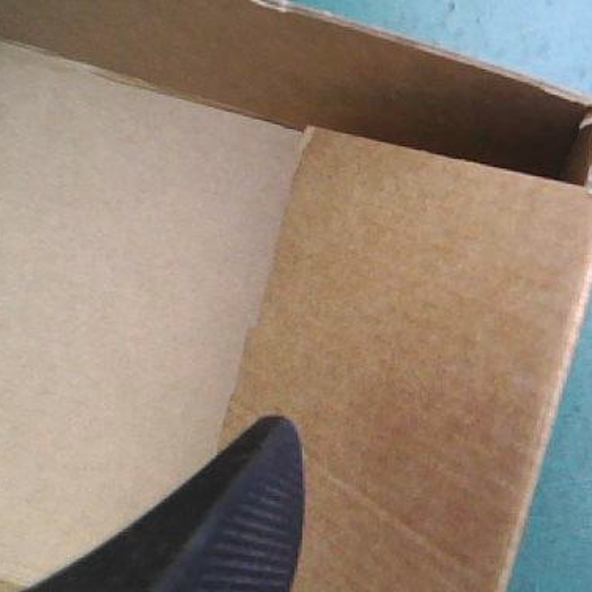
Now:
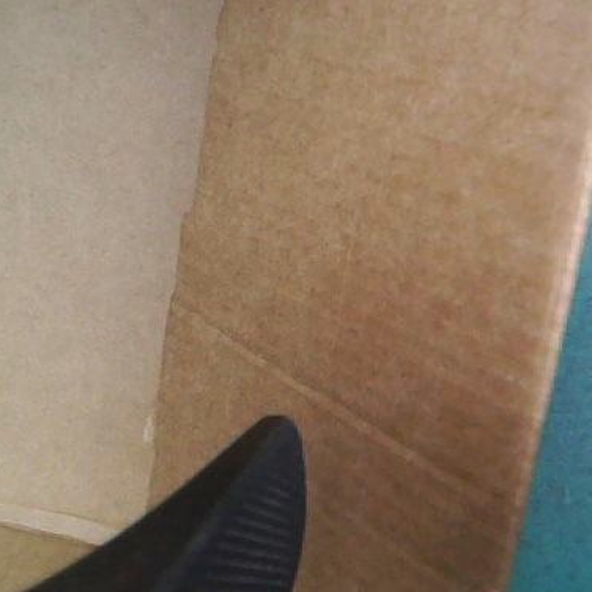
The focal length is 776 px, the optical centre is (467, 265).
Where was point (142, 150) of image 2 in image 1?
[190, 263]
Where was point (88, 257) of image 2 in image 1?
[133, 352]
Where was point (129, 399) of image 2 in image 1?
[156, 480]
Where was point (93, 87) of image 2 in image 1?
[153, 208]
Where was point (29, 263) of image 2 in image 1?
[80, 355]
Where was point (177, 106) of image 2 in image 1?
[223, 228]
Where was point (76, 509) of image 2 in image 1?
hidden
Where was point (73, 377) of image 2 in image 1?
[108, 457]
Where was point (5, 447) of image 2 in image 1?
[40, 518]
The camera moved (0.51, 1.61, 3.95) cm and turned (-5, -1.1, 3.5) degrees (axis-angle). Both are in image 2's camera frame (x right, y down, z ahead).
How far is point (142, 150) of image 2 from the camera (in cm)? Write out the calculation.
In image 1: (190, 263)
Lens distortion: small
Without the rotation = (190, 263) rotated by (5, 1.1, -3.5) degrees = (204, 212)
Parallax in x = 204 − 142 = 62 px
Pixels from centre = 204 − 467 = -263 px
Depth = (focal length × move right − pixels from centre × move ahead) ÷ parallax = (776 × 0.51 − (-263) × 3.95) ÷ 62 = (395.76 − (-1038.85)) ÷ 62 = 1434.61 ÷ 62 = 23.1 cm
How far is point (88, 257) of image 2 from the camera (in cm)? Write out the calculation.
In image 1: (133, 352)
Lens distortion: small
Without the rotation = (133, 352) rotated by (5, 1.1, -3.5) degrees = (157, 303)
Parallax in x = 157 − 88 = 69 px
Pixels from centre = 157 − 467 = -310 px
Depth = (focal length × move right − pixels from centre × move ahead) ÷ parallax = (776 × 0.51 − (-310) × 3.95) ÷ 69 = (395.76 − (-1224.5)) ÷ 69 = 1620.26 ÷ 69 = 23.5 cm
